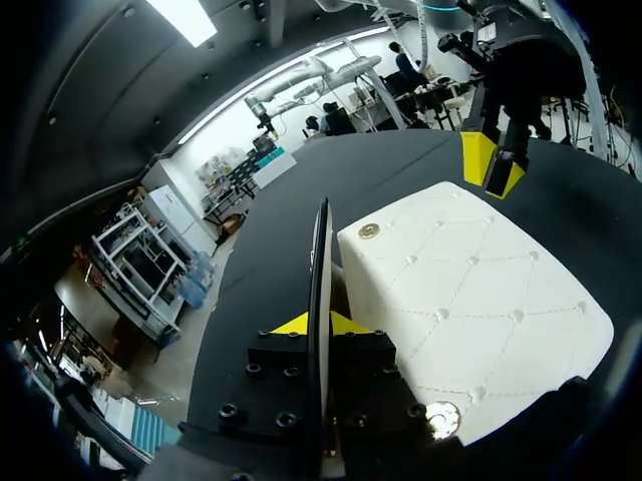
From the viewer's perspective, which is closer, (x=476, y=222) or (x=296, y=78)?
(x=476, y=222)

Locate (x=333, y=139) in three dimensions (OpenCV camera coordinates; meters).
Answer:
(0.090, -0.698, 1.388)

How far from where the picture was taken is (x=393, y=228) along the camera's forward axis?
17.4 centimetres

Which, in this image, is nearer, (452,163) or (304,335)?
(304,335)

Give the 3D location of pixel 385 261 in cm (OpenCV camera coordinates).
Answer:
(4.7, 1.7, 15.0)

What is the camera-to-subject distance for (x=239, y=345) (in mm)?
265

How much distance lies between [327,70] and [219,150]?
4.249 metres

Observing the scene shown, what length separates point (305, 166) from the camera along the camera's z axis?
1067 mm

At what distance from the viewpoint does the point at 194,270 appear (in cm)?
290.4

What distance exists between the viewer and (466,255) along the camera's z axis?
114 millimetres

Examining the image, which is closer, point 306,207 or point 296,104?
point 306,207

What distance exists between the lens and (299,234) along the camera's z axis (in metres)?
0.435

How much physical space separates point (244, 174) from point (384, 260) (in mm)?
5027

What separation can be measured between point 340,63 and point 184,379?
632.7 centimetres

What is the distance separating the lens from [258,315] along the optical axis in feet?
0.979

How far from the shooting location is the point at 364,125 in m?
4.359

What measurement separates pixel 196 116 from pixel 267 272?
546.8 cm
